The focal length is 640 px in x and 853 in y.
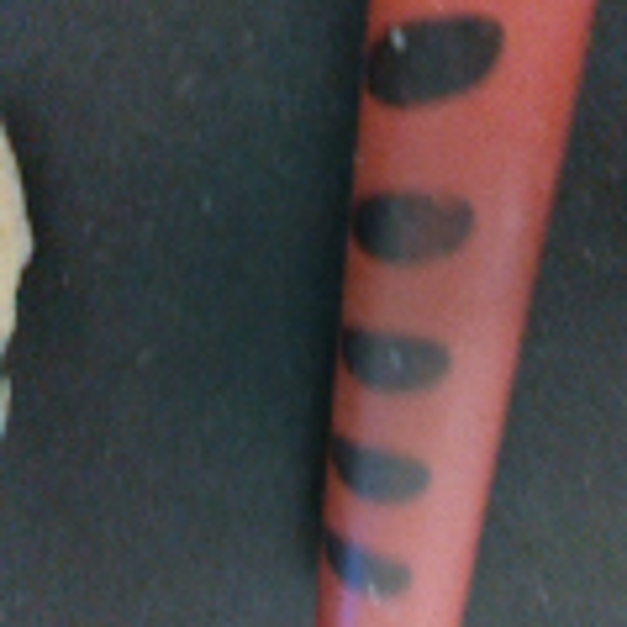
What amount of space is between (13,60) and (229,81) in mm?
29

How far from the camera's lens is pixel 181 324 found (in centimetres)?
10.0

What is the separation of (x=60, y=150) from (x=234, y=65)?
0.086ft

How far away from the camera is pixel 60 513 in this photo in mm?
116

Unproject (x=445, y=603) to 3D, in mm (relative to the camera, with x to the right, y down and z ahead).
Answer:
(19, 31, 91)

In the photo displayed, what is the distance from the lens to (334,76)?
8.5 cm

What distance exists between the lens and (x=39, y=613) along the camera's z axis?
125 millimetres

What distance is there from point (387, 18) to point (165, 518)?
0.256ft

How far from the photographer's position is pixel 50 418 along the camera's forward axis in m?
0.11

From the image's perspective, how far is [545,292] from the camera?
0.289 ft

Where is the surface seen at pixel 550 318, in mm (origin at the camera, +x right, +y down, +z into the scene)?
(33, 1, 90)

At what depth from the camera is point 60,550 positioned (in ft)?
0.39

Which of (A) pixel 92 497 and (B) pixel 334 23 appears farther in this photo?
(A) pixel 92 497

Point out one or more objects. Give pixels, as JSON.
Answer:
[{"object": "sausage", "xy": [439, 302]}]

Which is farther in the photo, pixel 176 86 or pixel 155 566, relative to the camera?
pixel 155 566

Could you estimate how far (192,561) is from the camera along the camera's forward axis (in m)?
0.12

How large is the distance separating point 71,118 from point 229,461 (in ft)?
0.16
